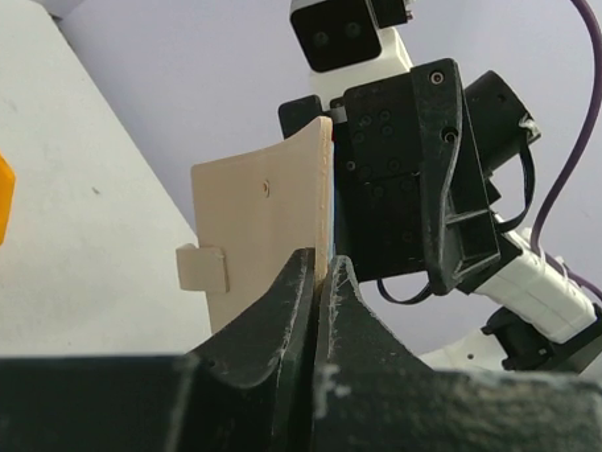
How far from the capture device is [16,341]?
18.53 inches

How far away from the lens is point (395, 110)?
0.260 meters

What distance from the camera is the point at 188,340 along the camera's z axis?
0.687 metres

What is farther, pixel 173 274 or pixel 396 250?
pixel 173 274

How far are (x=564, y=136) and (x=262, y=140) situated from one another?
0.496 m

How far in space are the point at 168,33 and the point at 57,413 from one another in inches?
38.18

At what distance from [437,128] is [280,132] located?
667mm

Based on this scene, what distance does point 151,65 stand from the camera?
921mm

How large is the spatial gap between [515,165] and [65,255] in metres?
0.648

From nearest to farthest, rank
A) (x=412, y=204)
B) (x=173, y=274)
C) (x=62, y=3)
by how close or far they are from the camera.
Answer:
1. (x=412, y=204)
2. (x=173, y=274)
3. (x=62, y=3)

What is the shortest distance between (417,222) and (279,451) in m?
0.210

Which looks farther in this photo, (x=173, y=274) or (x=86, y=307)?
(x=173, y=274)

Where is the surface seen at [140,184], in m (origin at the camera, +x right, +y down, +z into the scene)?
(-0.248, -0.065, 0.825)

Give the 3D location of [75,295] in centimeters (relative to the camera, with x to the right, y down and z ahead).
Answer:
(-23.6, 7.2, 56.4)

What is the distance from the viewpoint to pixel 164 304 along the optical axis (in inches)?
27.12

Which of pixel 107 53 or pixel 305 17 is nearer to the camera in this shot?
pixel 305 17

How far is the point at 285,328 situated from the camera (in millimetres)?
91

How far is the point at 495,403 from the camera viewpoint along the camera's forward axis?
32 millimetres

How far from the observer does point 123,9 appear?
0.928 meters

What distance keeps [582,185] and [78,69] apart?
2.782 feet

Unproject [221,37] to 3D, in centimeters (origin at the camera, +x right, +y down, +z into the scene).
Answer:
(-13.7, -32.5, 89.4)

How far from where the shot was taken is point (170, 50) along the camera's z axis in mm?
913

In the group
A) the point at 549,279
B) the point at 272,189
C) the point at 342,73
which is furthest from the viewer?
the point at 549,279
